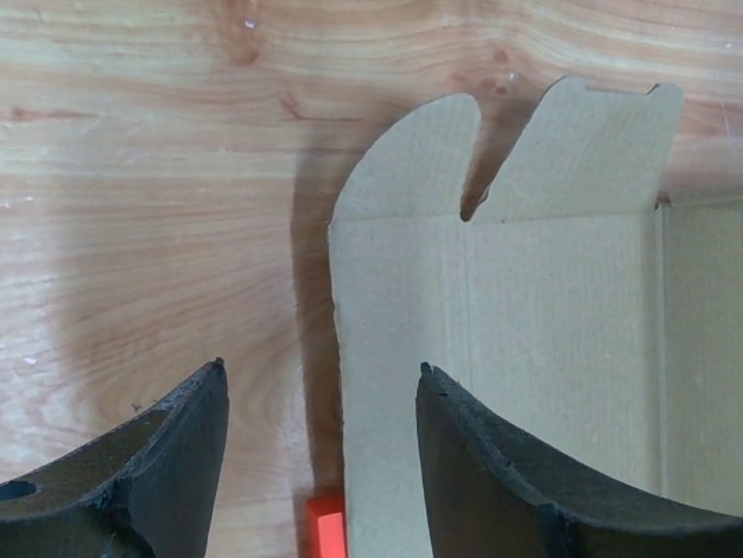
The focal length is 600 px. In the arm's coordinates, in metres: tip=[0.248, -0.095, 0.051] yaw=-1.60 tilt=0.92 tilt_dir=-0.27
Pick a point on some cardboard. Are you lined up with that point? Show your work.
Cardboard: at (679, 332)
Spot straight below the gripper: (281, 360)
Error right in the image ≈ 0.165 m
Error up in the image ≈ 0.009 m
Image right, in the arm's axes = (cos(yaw), sin(yaw)) = (cos(-1.60), sin(-1.60)) = (-0.029, -1.000)
Image up, in the arm's axes = (-sin(yaw), cos(yaw)) = (1.000, -0.029)
Move = error right × image right + error up × image up = 0.165 × (-0.029, -1.000) + 0.009 × (1.000, -0.029) = (0.004, -0.165) m
Goal = tip + move = (0.248, -0.095) + (0.004, -0.165) = (0.252, -0.260) m
Length of the move = √(0.004² + (-0.165)²) = 0.165 m
Lined up (within 0.02 m)? 0.165 ≥ 0.02, so no
